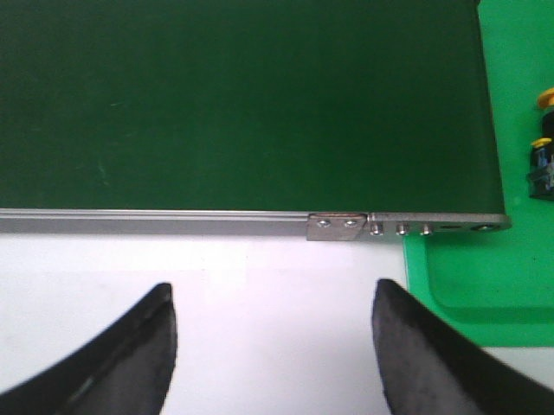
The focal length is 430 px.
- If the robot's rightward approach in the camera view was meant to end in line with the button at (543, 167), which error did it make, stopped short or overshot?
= stopped short
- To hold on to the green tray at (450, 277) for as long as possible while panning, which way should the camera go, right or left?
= right
